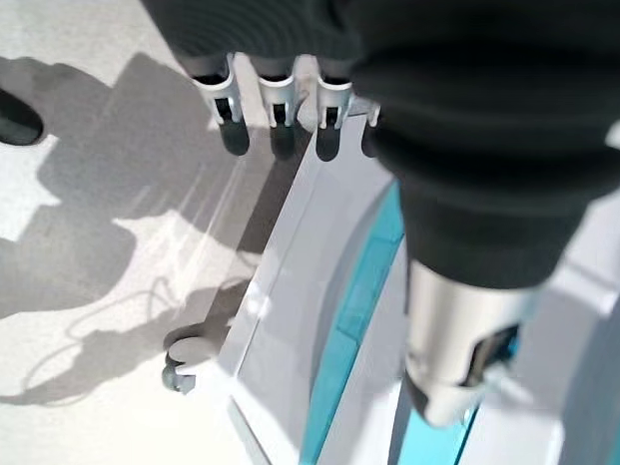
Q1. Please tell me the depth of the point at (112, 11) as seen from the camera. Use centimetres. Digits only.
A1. 46.0

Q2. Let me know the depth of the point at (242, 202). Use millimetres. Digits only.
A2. 568

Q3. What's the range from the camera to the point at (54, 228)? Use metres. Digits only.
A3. 0.439

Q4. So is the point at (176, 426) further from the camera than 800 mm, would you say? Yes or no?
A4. no

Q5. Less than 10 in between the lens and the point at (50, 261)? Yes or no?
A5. no

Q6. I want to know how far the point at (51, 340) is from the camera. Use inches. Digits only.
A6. 17.4

